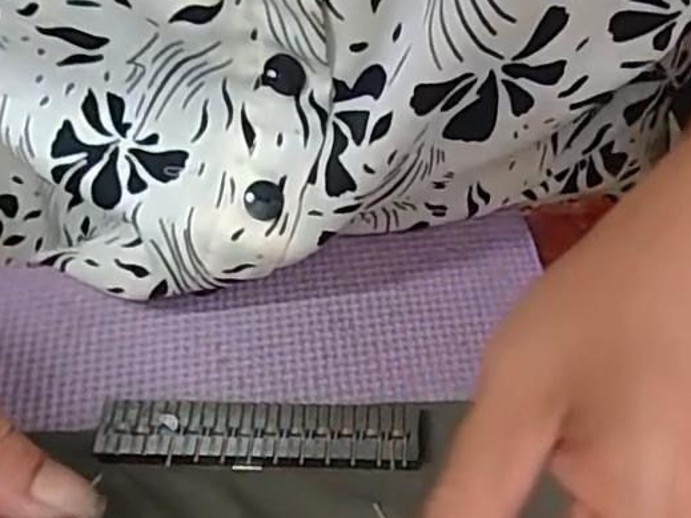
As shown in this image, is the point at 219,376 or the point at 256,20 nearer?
the point at 256,20

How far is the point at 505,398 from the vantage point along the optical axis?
0.548ft

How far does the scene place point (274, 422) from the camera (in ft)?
0.78

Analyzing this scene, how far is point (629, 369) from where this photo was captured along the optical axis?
5.84 inches

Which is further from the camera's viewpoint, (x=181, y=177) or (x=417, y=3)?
(x=181, y=177)

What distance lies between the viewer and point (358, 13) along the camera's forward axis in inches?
7.73

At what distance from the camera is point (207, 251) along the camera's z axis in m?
0.24

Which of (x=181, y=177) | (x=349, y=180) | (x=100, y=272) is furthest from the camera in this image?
(x=100, y=272)

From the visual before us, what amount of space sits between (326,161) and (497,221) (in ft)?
0.31

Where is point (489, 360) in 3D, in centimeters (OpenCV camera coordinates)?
(3.4, 2.4, 17.5)

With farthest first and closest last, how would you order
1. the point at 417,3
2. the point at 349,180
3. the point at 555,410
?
the point at 349,180 > the point at 417,3 > the point at 555,410

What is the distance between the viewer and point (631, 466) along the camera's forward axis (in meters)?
0.14

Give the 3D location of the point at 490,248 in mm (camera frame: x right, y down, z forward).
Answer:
(56, -4, 287)

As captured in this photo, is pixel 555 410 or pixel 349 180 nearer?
pixel 555 410

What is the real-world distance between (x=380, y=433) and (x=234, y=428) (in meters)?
0.04

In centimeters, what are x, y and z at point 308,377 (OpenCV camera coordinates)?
(-1.2, 4.1, 26.0)

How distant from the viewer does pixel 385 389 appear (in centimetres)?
25.6

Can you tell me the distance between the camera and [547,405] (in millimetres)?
160

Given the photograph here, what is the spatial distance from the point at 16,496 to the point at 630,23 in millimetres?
192

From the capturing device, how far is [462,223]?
29.2 cm

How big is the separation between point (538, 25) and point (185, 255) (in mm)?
126

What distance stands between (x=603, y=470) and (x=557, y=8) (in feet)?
0.37

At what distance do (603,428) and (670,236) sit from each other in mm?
50
